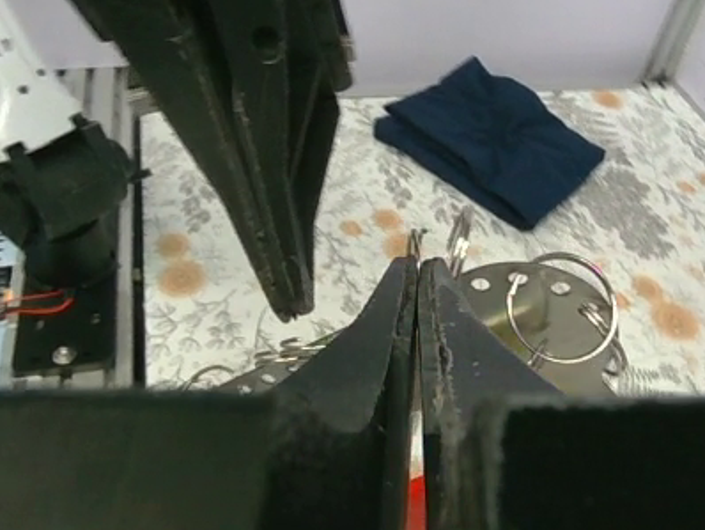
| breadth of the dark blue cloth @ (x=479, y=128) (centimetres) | 21 |
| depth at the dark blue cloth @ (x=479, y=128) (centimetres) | 77 |
